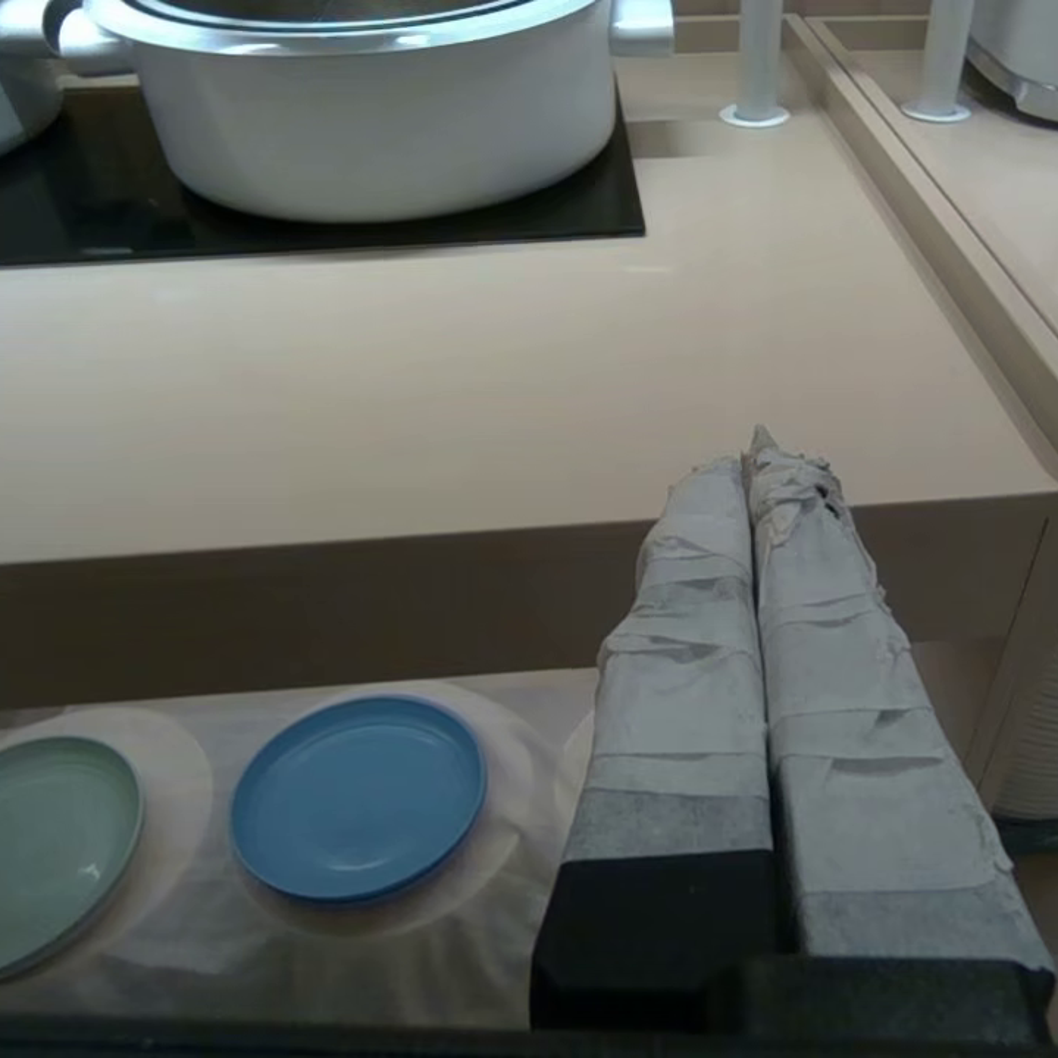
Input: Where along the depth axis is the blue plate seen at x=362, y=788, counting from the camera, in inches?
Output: approx. 29.4 in
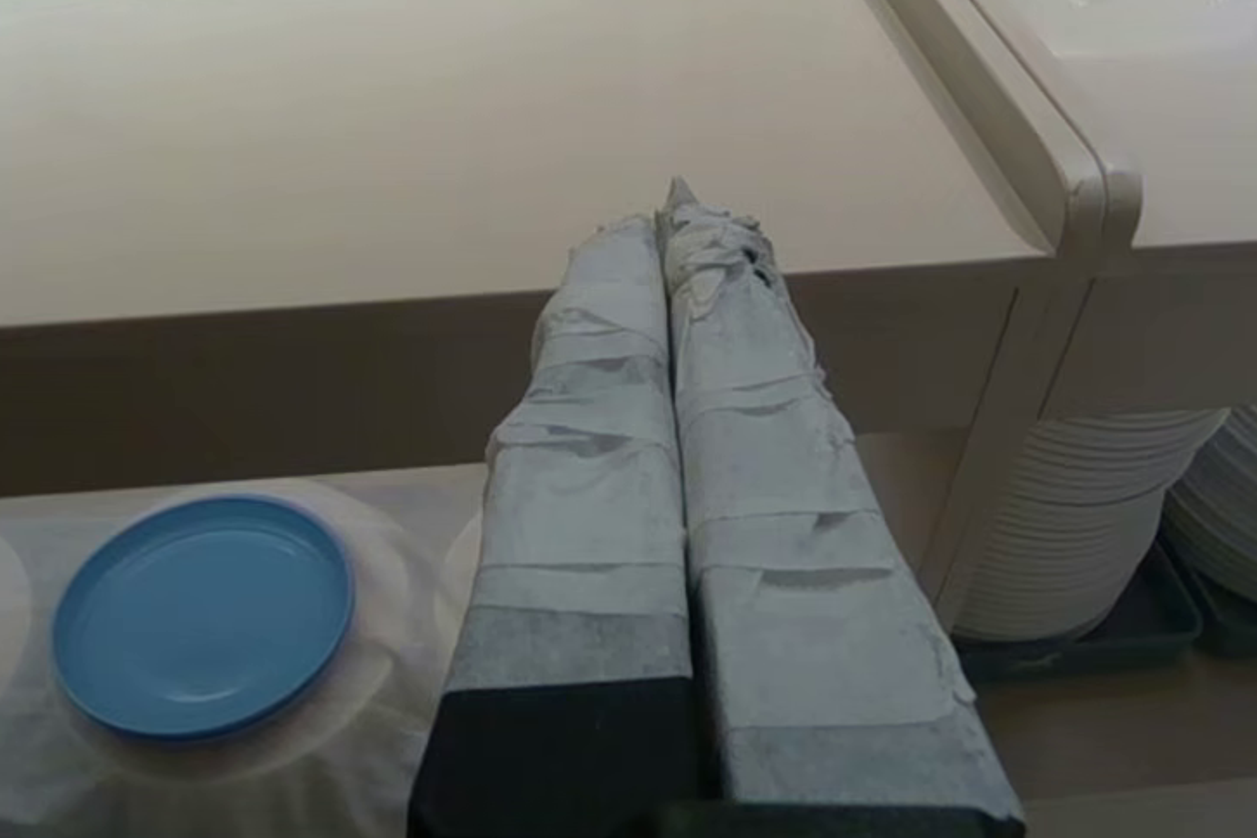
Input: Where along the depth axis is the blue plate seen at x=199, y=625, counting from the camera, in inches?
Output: approx. 28.9 in
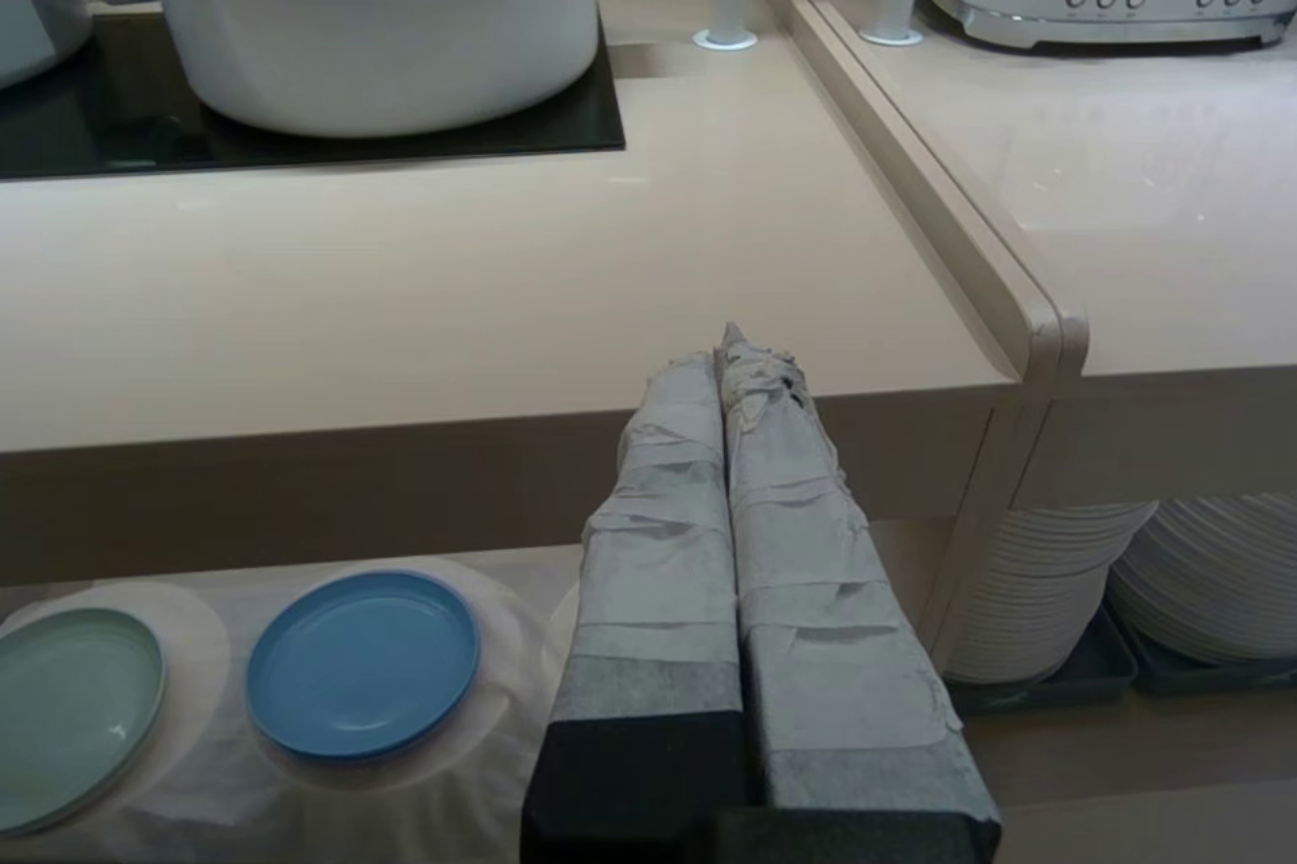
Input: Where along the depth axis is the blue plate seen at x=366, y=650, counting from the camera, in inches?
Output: approx. 29.6 in
